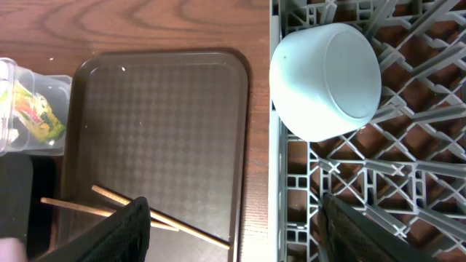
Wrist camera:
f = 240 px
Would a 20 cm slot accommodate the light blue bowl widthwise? yep
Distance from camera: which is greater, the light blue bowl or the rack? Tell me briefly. It's the rack.
